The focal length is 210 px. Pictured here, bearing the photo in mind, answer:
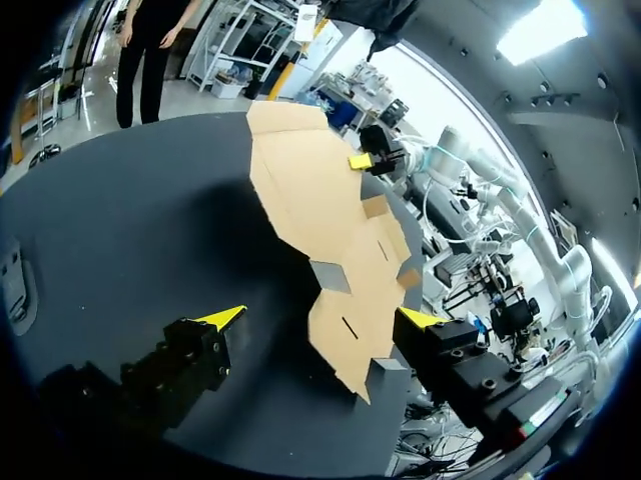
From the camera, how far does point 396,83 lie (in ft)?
11.84

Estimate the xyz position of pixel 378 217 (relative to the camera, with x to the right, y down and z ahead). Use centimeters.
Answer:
(10.5, -3.3, 39.0)

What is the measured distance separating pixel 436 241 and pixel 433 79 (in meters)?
3.76

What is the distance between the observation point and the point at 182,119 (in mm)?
337

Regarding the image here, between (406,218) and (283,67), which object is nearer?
(406,218)

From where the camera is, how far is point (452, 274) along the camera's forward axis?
185.2 centimetres

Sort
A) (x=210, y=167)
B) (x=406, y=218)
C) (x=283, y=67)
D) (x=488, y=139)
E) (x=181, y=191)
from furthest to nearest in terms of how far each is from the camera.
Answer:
1. (x=488, y=139)
2. (x=283, y=67)
3. (x=406, y=218)
4. (x=210, y=167)
5. (x=181, y=191)

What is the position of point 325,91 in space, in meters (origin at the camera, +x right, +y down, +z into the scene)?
(0.062, -3.149, 3.879)

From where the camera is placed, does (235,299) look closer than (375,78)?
Yes

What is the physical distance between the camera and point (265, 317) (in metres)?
0.22

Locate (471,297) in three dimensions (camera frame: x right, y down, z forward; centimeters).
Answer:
(163.7, 69.1, 183.2)

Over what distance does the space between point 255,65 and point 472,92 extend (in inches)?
162.89

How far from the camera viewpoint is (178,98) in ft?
5.44

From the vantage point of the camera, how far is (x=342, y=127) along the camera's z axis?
404.7 centimetres

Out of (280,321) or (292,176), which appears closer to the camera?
(280,321)

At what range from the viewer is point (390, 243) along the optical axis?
0.41 m

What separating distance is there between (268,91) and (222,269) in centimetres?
411.6

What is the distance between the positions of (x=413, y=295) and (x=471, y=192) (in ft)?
4.30

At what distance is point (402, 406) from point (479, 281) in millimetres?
2212

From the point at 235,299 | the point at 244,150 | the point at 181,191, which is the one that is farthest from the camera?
the point at 244,150

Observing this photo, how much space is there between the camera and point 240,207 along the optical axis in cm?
30.1

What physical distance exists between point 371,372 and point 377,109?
4.76 m

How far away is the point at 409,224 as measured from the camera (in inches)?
27.18
